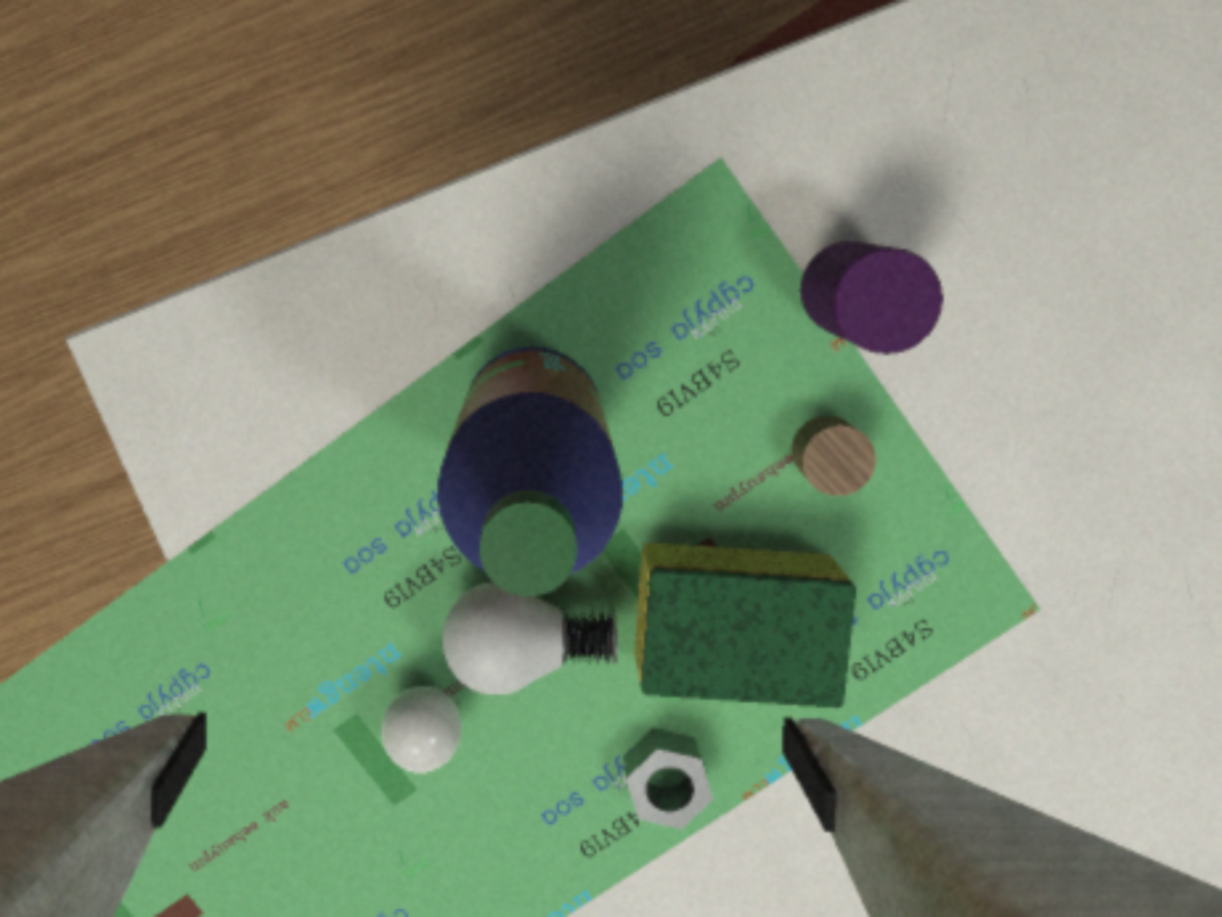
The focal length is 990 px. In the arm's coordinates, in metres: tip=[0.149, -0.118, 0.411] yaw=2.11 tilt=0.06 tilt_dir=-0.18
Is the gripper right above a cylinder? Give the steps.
Cylinder: at (873, 295)
Where the gripper would land: (527, 342)
Offset right in the image ≈ 0.146 m
Offset up in the image ≈ 0.032 m
Image right, in the arm's axes = (cos(yaw), sin(yaw)) = (cos(2.11), sin(2.11)) = (-0.513, 0.858)
Image up, in the arm's axes = (-sin(yaw), cos(yaw)) = (-0.858, -0.513)
Move = offset right · image right + offset up · image up = 0.146 · (-0.513, 0.858) + 0.032 · (-0.858, -0.513) = (-0.102, 0.109) m
Goal = tip + move = (0.149, -0.118) + (-0.102, 0.109) = (0.047, -0.009) m
Distance to move = √((-0.102)² + 0.109²) = 0.149 m
Lined up (within 0.02 m)? 0.149 ≥ 0.02, so no
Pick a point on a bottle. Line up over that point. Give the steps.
Bottle: at (528, 473)
Where the gripper would land: (527, 342)
Offset right in the image ≈ 0.003 m
Offset up in the image ≈ -0.019 m
Image right, in the arm's axes = (cos(yaw), sin(yaw)) = (cos(2.11), sin(2.11)) = (-0.513, 0.858)
Image up, in the arm's axes = (-sin(yaw), cos(yaw)) = (-0.858, -0.513)
Move = offset right · image right + offset up · image up = 0.003 · (-0.513, 0.858) + (-0.019) · (-0.858, -0.513) = (0.015, 0.012) m
Goal = tip + move = (0.149, -0.118) + (0.015, 0.012) = (0.164, -0.106) m
Distance to move = √(0.015² + 0.012²) = 0.019 m
Lined up before the move (within 0.02 m)? 0.019 < 0.02, so yes
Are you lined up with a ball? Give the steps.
Ball: at (422, 730)
Where the gripper would land: (527, 342)
Offset right in the image ≈ -0.046 m
Offset up in the image ≈ -0.182 m
Image right, in the arm's axes = (cos(yaw), sin(yaw)) = (cos(2.11), sin(2.11)) = (-0.513, 0.858)
Image up, in the arm's axes = (-sin(yaw), cos(yaw)) = (-0.858, -0.513)
Move = offset right · image right + offset up · image up = -0.046 · (-0.513, 0.858) + (-0.182) · (-0.858, -0.513) = (0.180, 0.054) m
Goal = tip + move = (0.149, -0.118) + (0.180, 0.054) = (0.329, -0.064) m
Distance to move = √(0.180² + 0.054²) = 0.188 m
Lined up (within 0.02 m)? 0.188 ≥ 0.02, so no
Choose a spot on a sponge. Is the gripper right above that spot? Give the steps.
Sponge: at (743, 626)
Where the gripper would land: (527, 342)
Offset right in the image ≈ 0.103 m
Offset up in the image ≈ -0.124 m
Image right, in the arm's axes = (cos(yaw), sin(yaw)) = (cos(2.11), sin(2.11)) = (-0.513, 0.858)
Image up, in the arm's axes = (-sin(yaw), cos(yaw)) = (-0.858, -0.513)
Move = offset right · image right + offset up · image up = 0.103 · (-0.513, 0.858) + (-0.124) · (-0.858, -0.513) = (0.054, 0.152) m
Goal = tip + move = (0.149, -0.118) + (0.054, 0.152) = (0.203, 0.034) m
Distance to move = √(0.054² + 0.152²) = 0.161 m
Lined up (within 0.02 m)? 0.161 ≥ 0.02, so no
